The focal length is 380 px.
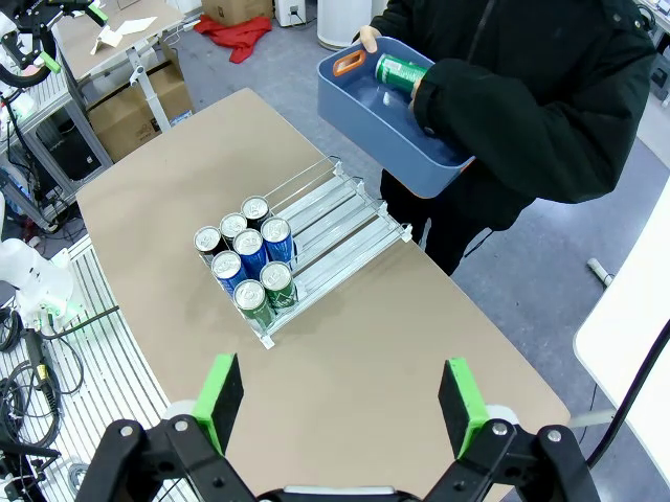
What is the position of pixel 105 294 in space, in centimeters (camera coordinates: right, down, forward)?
(-61.0, 9.3, 88.0)

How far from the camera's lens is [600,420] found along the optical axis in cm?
81.6

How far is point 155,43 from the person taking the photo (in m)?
1.912

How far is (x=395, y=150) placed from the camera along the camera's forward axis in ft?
1.802

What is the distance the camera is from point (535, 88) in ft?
1.685

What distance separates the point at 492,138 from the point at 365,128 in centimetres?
19.7

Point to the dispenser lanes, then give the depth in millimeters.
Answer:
(335, 205), 829 millimeters

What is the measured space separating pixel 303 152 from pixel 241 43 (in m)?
2.167

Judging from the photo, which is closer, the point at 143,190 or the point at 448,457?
the point at 448,457

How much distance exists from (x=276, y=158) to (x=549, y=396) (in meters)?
0.820

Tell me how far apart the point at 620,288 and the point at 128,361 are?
122.9 cm

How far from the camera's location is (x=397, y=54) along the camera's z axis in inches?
24.68

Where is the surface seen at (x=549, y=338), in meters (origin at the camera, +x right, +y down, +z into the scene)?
(1.043, 0.381, 1.597)

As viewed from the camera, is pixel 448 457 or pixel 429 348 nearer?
pixel 448 457

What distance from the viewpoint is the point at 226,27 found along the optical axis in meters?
2.566

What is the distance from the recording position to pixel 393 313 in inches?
28.51

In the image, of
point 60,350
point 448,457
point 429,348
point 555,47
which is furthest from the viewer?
point 60,350

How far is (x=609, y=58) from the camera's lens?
0.404 m
